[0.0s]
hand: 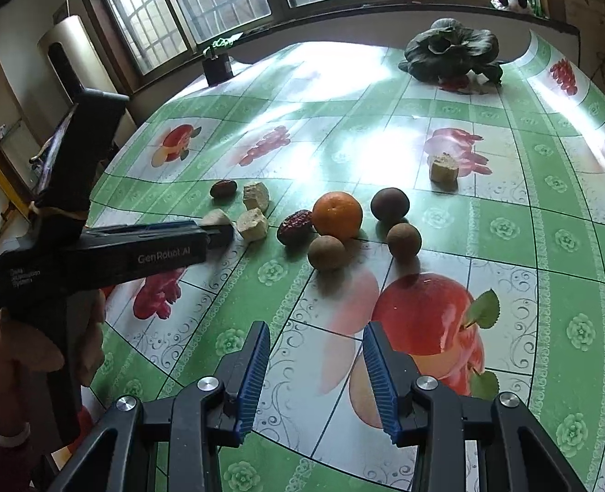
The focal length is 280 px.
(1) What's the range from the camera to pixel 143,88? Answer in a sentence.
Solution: Pixel 143,88 sits 152.2cm from the camera.
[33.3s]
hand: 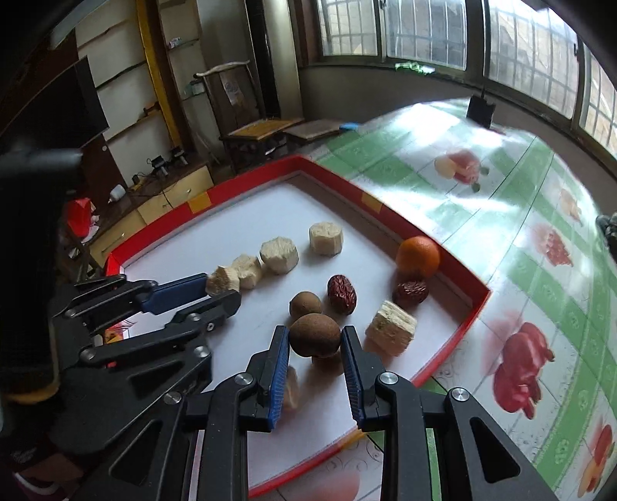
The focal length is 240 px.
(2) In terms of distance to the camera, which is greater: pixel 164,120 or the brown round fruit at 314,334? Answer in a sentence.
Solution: Comparing how far pixel 164,120 and the brown round fruit at 314,334 are from the camera, the farther is pixel 164,120.
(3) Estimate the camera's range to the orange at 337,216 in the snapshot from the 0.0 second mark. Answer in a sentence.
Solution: The distance between the lens and the orange at 337,216 in the snapshot from the 0.0 second mark is 17.6cm.
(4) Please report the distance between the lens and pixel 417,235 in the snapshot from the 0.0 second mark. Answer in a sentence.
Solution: Pixel 417,235 in the snapshot from the 0.0 second mark appears at a camera distance of 15.4cm.
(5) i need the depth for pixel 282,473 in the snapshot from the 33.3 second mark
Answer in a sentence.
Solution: Pixel 282,473 in the snapshot from the 33.3 second mark appears at a camera distance of 10.1cm.
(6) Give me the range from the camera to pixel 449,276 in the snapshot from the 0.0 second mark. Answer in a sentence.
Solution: The camera's distance to pixel 449,276 in the snapshot from the 0.0 second mark comes out to 15.0cm.
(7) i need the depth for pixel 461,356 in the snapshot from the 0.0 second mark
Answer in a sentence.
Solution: Pixel 461,356 in the snapshot from the 0.0 second mark is at a depth of 11.8cm.
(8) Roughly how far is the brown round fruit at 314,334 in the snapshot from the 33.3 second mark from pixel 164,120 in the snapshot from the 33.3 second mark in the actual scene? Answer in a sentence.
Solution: The 3D distance between the brown round fruit at 314,334 in the snapshot from the 33.3 second mark and pixel 164,120 in the snapshot from the 33.3 second mark comes to 200.6cm.
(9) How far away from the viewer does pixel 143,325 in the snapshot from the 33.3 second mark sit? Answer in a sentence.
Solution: The z-distance from the camera to pixel 143,325 in the snapshot from the 33.3 second mark is 16.7cm.
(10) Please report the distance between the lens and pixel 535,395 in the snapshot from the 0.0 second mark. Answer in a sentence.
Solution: The z-distance from the camera to pixel 535,395 in the snapshot from the 0.0 second mark is 8.8cm.
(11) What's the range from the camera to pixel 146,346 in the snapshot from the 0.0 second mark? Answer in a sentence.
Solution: From the lens, pixel 146,346 in the snapshot from the 0.0 second mark is about 18.0cm away.
